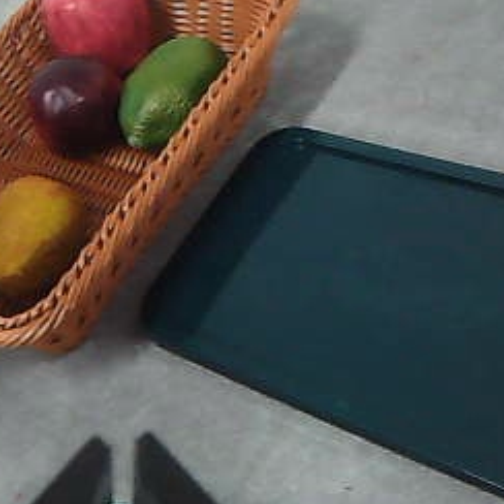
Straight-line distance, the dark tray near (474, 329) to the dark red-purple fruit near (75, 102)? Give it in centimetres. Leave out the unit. 25.4
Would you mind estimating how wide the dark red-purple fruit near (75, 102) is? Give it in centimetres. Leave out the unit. 5.1
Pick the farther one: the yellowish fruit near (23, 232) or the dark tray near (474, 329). yellowish fruit
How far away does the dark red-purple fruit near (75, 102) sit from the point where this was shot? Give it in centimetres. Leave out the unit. 54.8
